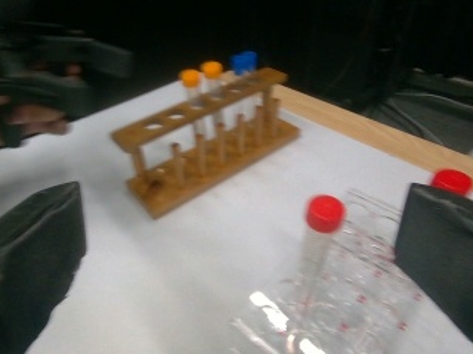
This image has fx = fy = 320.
What is the depth value of the red screw cap @ <325, 208>? Answer in a sentence.
Answer: Along the camera's viewing axis, the red screw cap @ <325, 208> is 18.0 centimetres out.
Before I do anything, I need to know how wide the red screw cap @ <325, 208> is. Answer in a sentence.
Answer: A gripper closing on the red screw cap @ <325, 208> needs an opening of about 1.9 centimetres.
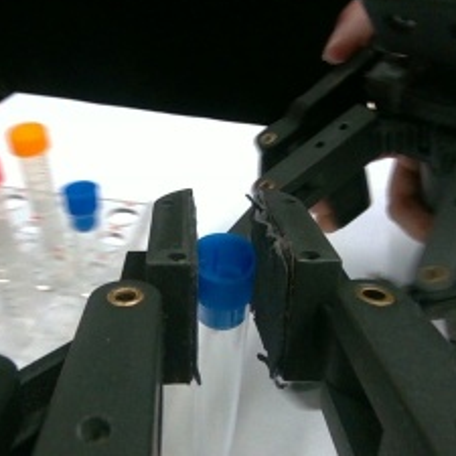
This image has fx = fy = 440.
What is the depth value of the orange cap @ <29, 134>? Answer in a sentence.
Answer: Along the camera's viewing axis, the orange cap @ <29, 134> is 23.3 centimetres out.
Before I do anything, I need to know how wide the orange cap @ <29, 134> is. Answer in a sentence.
Answer: A gripper closing on the orange cap @ <29, 134> needs an opening of about 1.9 centimetres.
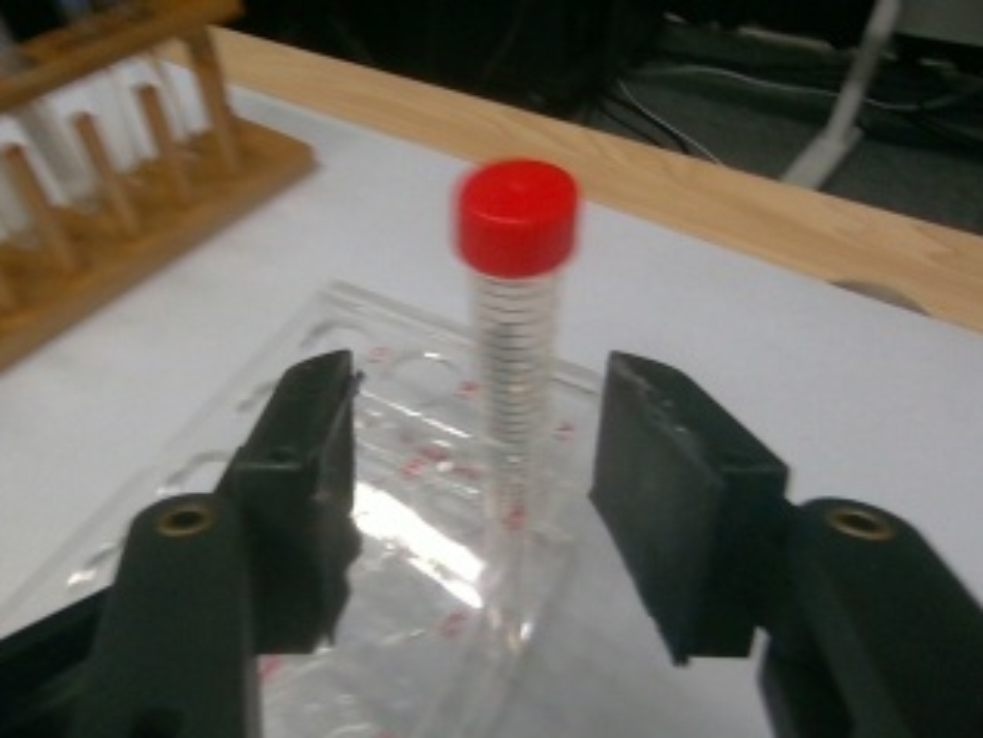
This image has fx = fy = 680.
What is the depth value of the red screw cap @ <519, 193>? Answer in a sentence.
Answer: Along the camera's viewing axis, the red screw cap @ <519, 193> is 10.9 centimetres out.
